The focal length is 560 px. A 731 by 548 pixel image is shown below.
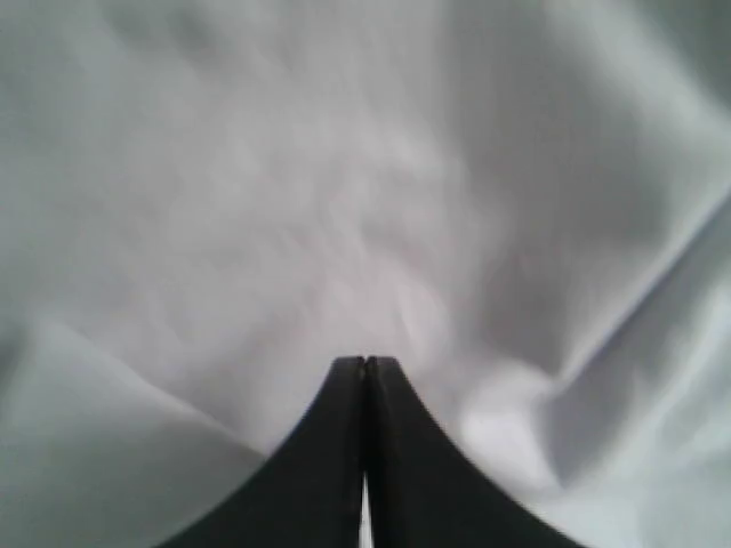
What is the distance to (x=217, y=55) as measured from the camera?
0.146 m

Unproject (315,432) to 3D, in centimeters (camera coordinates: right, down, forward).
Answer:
(-0.7, 2.8, 8.5)

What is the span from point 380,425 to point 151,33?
0.371 ft

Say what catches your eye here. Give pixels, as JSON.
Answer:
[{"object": "shirt", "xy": [343, 171]}]

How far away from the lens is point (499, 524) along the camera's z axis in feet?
0.206

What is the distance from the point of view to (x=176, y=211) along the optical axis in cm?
14.9

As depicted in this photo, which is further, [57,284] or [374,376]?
[57,284]

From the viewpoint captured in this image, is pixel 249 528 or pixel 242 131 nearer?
pixel 249 528

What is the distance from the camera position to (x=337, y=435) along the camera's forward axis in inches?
3.32

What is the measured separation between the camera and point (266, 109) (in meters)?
0.150

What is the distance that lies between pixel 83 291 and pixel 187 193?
37mm

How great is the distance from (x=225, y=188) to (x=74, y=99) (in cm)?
4.2

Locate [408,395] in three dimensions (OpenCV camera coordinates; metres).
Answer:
(0.008, 0.026, 0.099)

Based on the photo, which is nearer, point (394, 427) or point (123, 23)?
point (394, 427)

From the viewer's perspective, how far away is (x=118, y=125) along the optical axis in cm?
14.4

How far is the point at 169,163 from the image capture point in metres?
0.147

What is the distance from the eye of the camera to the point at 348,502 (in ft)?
0.221
